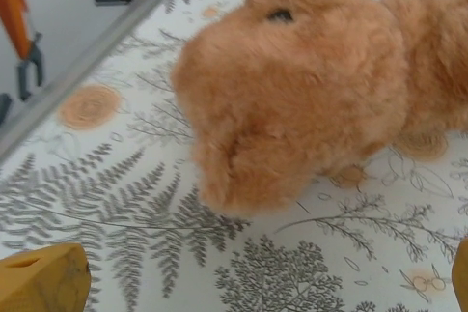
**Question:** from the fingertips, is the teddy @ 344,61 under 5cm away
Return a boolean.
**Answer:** False

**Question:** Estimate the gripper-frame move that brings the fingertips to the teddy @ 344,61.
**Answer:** Right: 3.2cm, then up: 2.4cm, then forward: 8.8cm

